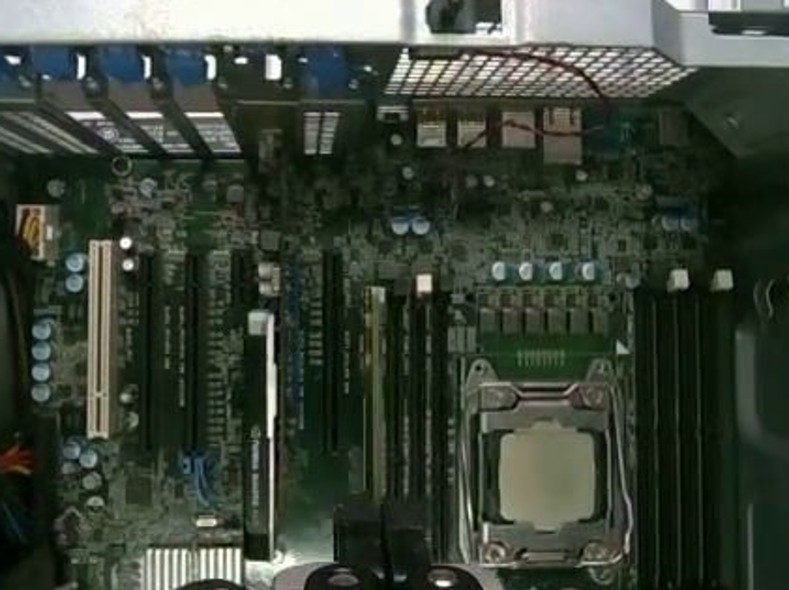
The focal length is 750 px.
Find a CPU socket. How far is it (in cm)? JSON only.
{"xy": [544, 487], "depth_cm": 33.1}
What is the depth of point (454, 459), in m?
0.337
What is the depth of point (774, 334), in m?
0.320
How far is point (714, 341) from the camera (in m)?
0.343
